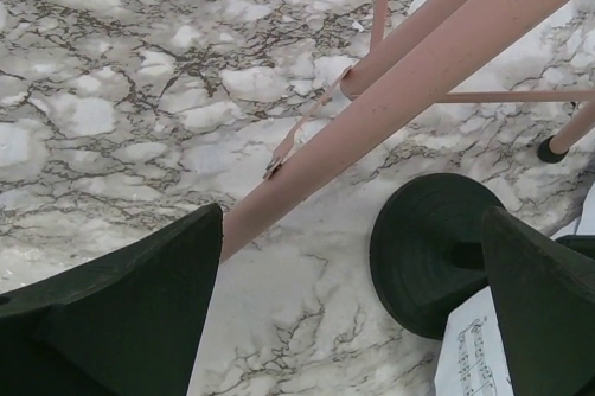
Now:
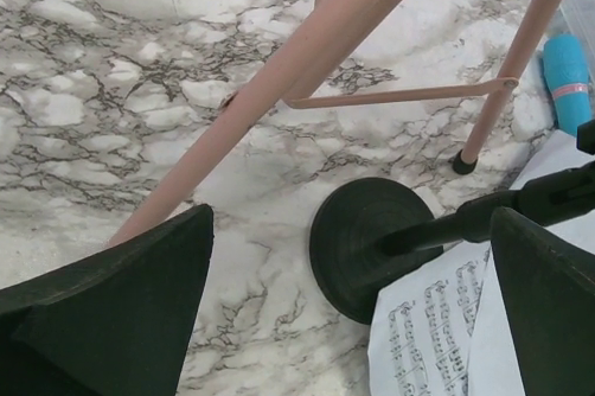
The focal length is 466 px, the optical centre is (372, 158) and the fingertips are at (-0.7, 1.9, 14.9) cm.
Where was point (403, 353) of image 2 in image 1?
[472, 372]
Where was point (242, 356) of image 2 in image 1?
[299, 379]
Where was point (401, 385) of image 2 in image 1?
out of view
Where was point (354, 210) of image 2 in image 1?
[421, 216]
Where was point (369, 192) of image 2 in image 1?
[436, 194]
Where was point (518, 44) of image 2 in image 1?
out of view
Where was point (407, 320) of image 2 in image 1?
[477, 338]
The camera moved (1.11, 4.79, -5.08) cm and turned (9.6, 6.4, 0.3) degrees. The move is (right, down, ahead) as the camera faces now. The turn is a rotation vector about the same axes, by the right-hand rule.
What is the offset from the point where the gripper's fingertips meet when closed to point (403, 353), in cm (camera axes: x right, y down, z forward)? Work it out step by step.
Same point in image 1: (472, 372)
Lens distortion: small
With the camera's turn undone = (472, 372) rotated by (-9.6, -6.4, -0.3) degrees = (427, 470)
Shift in y = 470 − 353 = 117 px
Pixels from centre = 470 − 158 = 312 px
Depth = (focal length × move down − pixels from centre × move ahead) / shift = (466 × 4.79 − 312 × (-5.08)) / 117 = (2232.14 − (-1584.96)) / 117 = 3817.1 / 117 = 32.6 cm
Right of the camera = (x − centre x) × depth / focal length = (403 − 372) × 32.6 / 466 = 2.2 cm
Down from the camera = (y − centre y) × depth / focal length = (353 − 158) × 32.6 / 466 = 13.6 cm
Offset = (right, down, depth) − fingertips = (2.2, 13.6, 32.6) − (-0.7, 1.9, 14.9) = (2.9, 11.7, 17.7) cm
Is that point where the fingertips would close? no
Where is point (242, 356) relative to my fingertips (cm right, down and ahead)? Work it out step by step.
Same point in image 1: (299, 379)
Lens distortion: small
With the camera's turn undone = (299, 379) rotated by (-9.6, -6.4, -0.3) degrees = (235, 492)
Shift in y = 492 − 356 = 136 px
Pixels from centre = 492 − 158 = 334 px
Depth = (focal length × move down − pixels from centre × move ahead) / shift = (466 × 4.79 − 334 × (-5.08)) / 136 = (2232.14 − (-1696.72)) / 136 = 3928.86 / 136 = 28.9 cm
Right of the camera = (x − centre x) × depth / focal length = (242 − 372) × 28.9 / 466 = -8.1 cm
Down from the camera = (y − centre y) × depth / focal length = (356 − 158) × 28.9 / 466 = 12.3 cm
Offset = (right, down, depth) − fingertips = (-8.1, 12.3, 28.9) − (-0.7, 1.9, 14.9) = (-7.4, 10.4, 14.0) cm
Is that point where the fingertips would close? no
